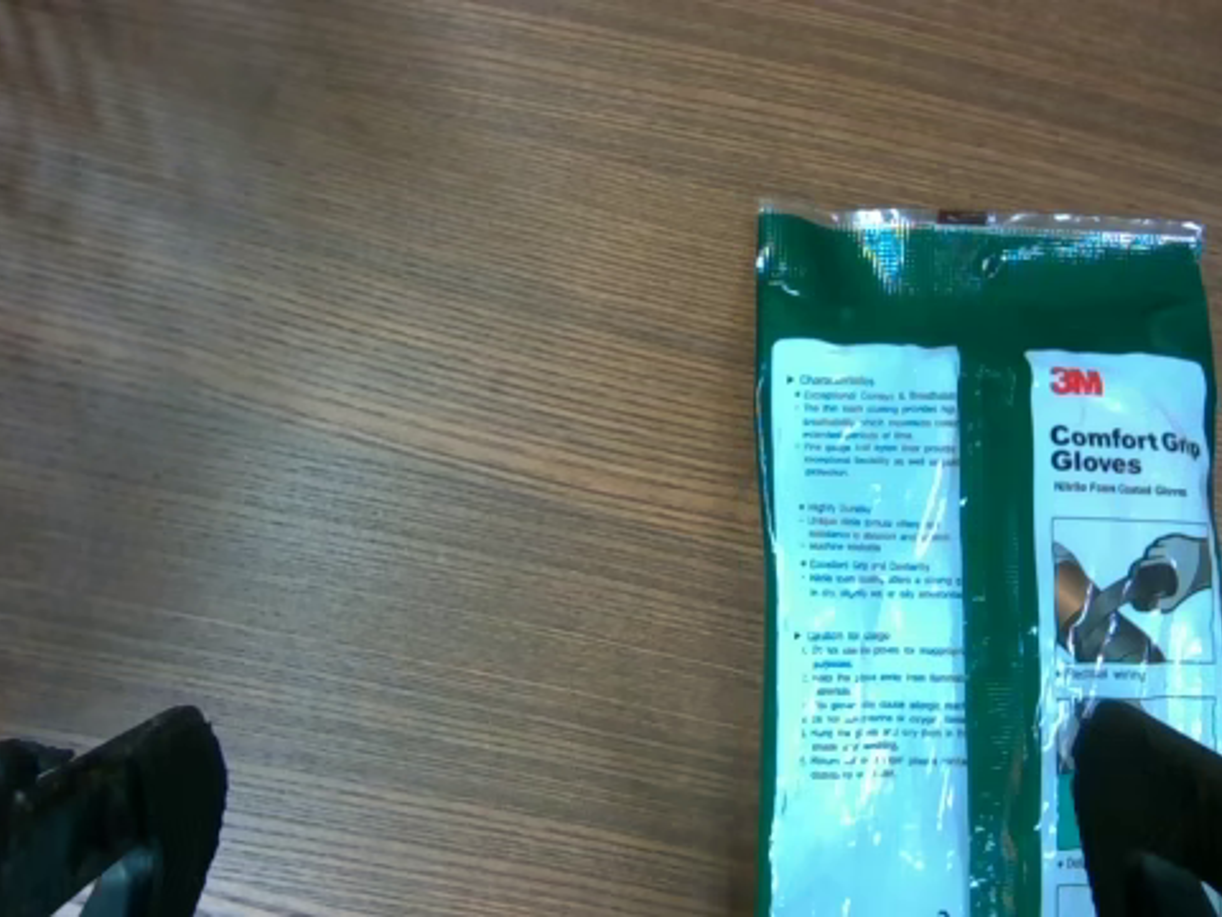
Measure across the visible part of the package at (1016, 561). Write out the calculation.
Actual size: about 12.7 cm
Edge pixels: (770, 561), (1218, 561)
Size in pixels = 1218 - 770 = 448 px
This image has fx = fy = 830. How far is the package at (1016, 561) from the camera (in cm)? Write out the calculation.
Depth = focal length * actual size / size in pixels = 830 * 12.7 / 448 = 23.5 cm
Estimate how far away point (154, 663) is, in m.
0.222
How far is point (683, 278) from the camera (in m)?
0.243
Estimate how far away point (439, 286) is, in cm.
23.9
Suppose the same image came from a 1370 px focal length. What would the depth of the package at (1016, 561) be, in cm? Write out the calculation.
Depth = focal length * actual size / size in pixels = 1370 * 12.7 / 448 = 38.8 cm
